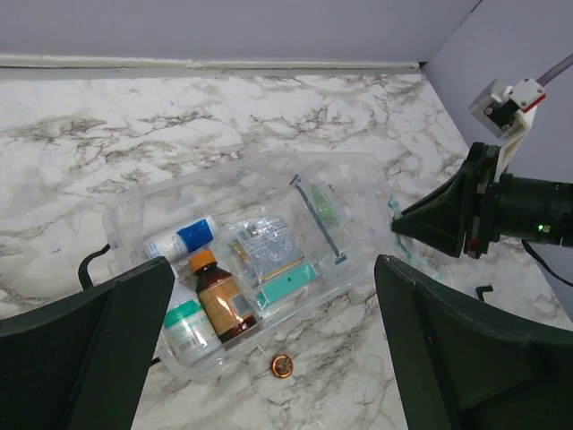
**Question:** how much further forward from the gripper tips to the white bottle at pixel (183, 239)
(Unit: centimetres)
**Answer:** Looks like 15.3 cm.

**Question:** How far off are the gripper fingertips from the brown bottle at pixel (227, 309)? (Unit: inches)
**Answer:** About 9.3 in.

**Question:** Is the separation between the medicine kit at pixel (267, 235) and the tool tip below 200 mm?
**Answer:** No.

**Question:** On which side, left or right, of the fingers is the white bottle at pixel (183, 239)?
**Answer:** From what I can see, left.

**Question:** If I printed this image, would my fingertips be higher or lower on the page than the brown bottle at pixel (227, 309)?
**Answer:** The fingertips are higher in the image.

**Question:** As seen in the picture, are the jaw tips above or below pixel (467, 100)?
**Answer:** In the picture, the jaw tips are below pixel (467, 100).

